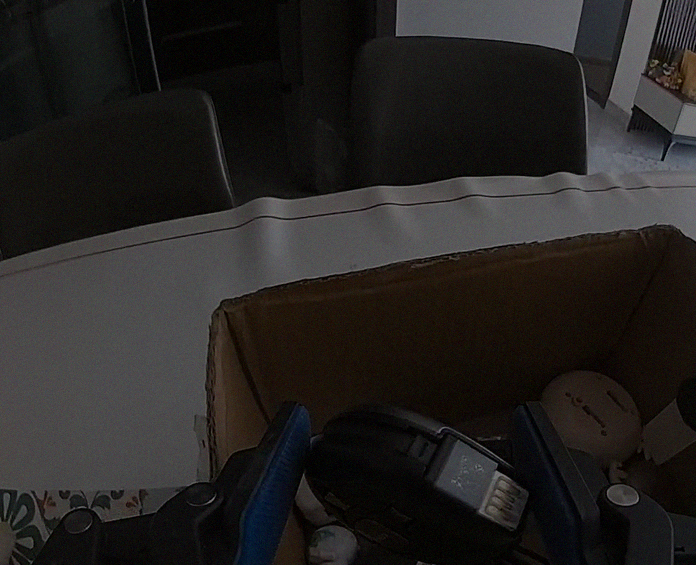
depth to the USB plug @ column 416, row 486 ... 3.3 in
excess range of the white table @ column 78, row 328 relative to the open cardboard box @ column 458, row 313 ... 6.8 in
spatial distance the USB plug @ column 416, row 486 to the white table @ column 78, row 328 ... 15.7 in
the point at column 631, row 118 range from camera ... 87.8 in
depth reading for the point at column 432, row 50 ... 23.0 in
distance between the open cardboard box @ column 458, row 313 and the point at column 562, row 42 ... 55.8 in
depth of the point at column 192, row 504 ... 2.9 in
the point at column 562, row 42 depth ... 46.3 in
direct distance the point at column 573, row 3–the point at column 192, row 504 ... 60.9 in
